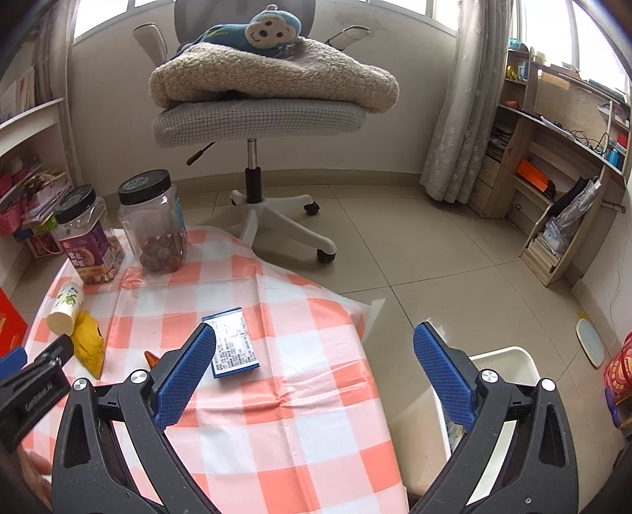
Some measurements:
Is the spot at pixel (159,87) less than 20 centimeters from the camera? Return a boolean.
false
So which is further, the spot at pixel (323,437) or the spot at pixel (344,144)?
The spot at pixel (344,144) is the farther one.
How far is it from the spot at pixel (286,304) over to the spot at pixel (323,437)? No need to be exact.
Looks like 19 centimeters.
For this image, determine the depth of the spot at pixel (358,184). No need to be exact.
Approximately 134 centimeters.
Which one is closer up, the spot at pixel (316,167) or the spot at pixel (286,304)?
Should be the spot at pixel (286,304).
